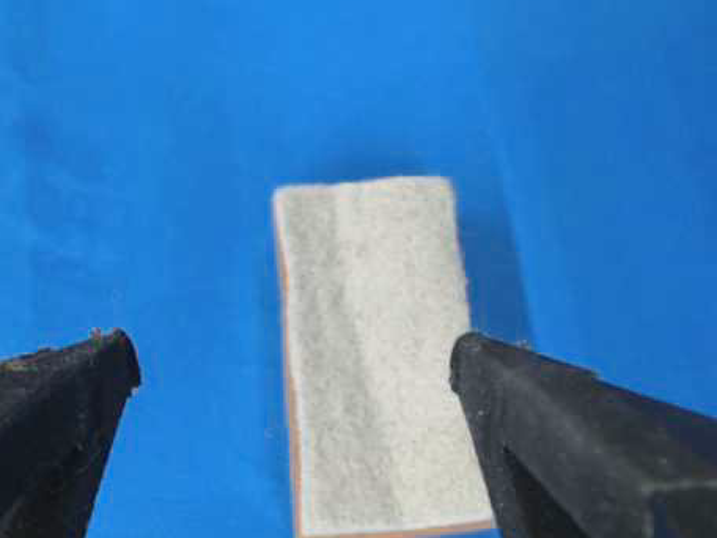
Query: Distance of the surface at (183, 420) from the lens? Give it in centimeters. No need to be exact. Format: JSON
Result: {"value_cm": 32}
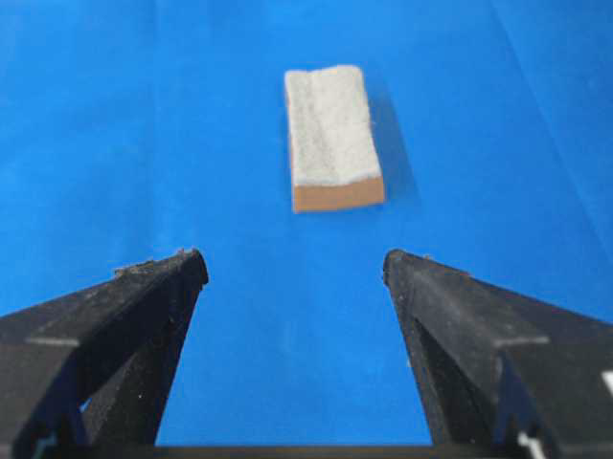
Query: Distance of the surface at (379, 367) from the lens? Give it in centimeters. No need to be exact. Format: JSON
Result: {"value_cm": 34}
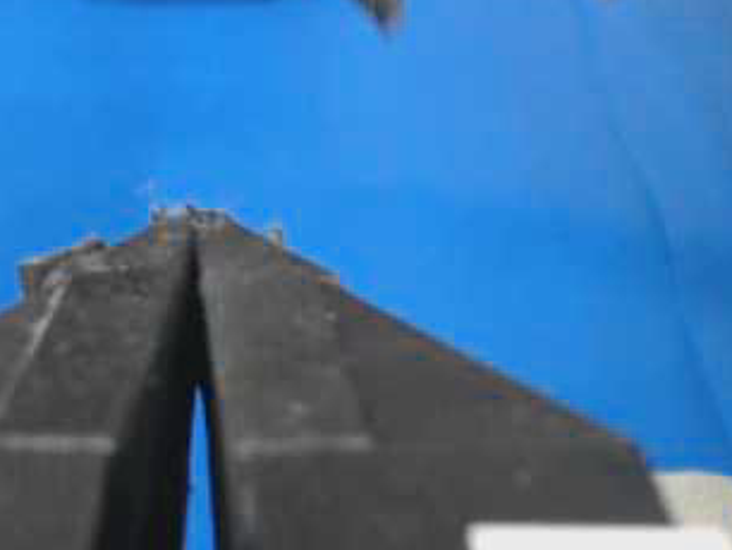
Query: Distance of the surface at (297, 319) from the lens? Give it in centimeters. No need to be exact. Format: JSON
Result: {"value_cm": 11}
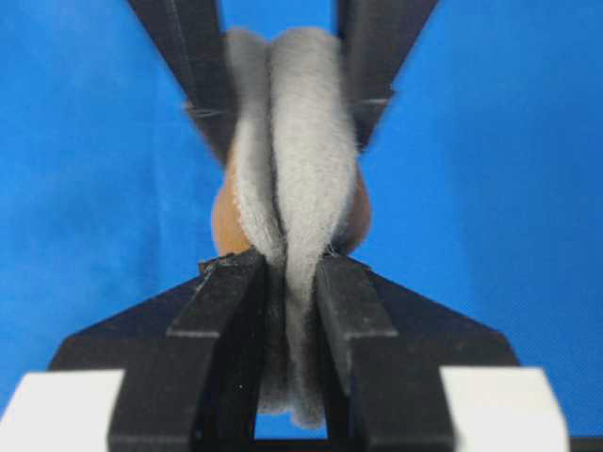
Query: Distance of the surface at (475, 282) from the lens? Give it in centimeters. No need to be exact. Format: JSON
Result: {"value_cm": 30}
